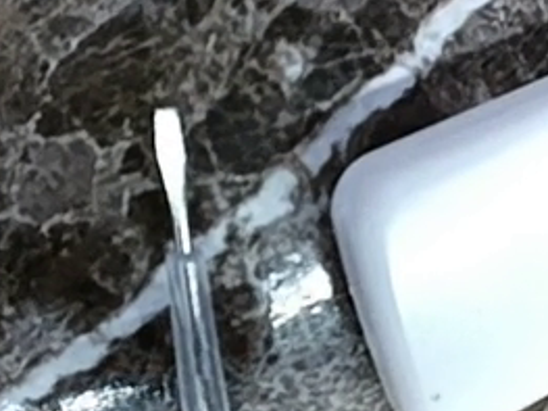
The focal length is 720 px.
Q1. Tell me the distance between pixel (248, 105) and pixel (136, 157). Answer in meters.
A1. 0.020 m

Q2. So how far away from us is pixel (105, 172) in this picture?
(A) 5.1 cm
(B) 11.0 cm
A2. (B) 11.0 cm

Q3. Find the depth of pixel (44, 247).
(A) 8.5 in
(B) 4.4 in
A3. (B) 4.4 in

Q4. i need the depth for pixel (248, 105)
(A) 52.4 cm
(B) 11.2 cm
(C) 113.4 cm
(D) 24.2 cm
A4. (B) 11.2 cm

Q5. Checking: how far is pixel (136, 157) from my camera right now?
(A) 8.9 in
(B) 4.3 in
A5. (B) 4.3 in

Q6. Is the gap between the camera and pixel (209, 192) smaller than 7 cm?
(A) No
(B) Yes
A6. (A) No

